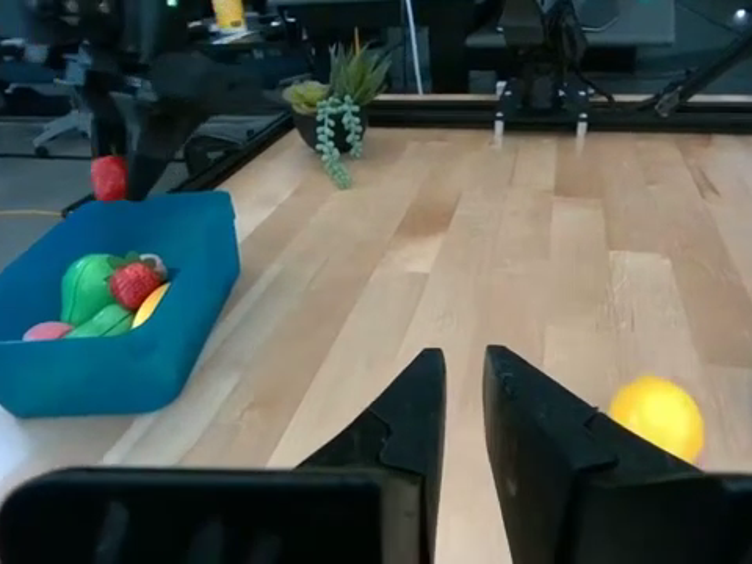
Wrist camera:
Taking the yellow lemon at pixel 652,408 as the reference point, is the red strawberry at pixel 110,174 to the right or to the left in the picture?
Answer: left
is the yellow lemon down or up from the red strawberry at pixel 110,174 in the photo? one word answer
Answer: down
